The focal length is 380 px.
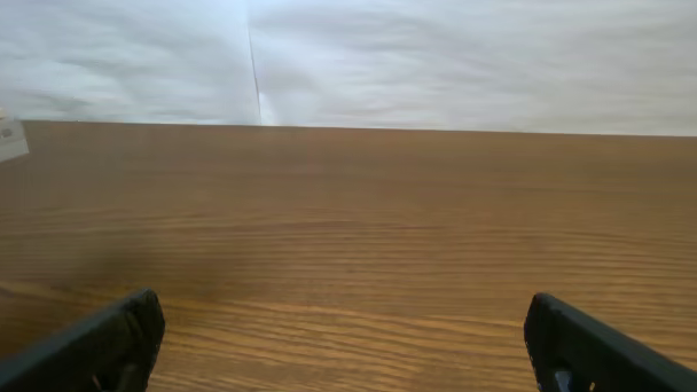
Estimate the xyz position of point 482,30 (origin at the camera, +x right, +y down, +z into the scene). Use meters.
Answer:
(0.192, -0.238, 0.541)

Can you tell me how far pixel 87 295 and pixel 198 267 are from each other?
0.096 m

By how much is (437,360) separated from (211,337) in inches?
6.80

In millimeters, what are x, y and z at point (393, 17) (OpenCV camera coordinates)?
(65, -259, 544)

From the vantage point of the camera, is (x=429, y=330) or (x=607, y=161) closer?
(x=429, y=330)

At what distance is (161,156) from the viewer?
0.565m

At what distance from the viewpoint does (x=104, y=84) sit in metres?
0.649

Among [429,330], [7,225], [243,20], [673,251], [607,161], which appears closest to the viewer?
[429,330]

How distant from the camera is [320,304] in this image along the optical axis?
319mm

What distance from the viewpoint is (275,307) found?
31.5 centimetres

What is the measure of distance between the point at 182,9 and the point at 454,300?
0.565 m

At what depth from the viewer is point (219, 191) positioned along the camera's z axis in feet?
1.564

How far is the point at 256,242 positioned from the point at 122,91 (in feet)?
1.523

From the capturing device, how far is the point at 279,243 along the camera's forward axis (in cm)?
38.9

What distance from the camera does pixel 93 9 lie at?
0.581 metres

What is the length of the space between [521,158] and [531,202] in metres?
0.114

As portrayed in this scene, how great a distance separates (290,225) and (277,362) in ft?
0.556

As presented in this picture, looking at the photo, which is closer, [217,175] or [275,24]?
[217,175]

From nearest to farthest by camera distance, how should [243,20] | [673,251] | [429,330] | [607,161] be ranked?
[429,330]
[673,251]
[607,161]
[243,20]

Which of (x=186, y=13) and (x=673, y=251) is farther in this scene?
(x=186, y=13)

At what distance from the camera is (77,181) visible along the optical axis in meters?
0.505

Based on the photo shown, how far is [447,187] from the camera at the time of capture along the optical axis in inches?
18.68

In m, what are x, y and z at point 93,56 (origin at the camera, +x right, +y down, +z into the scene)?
(-0.433, -0.236, 0.624)
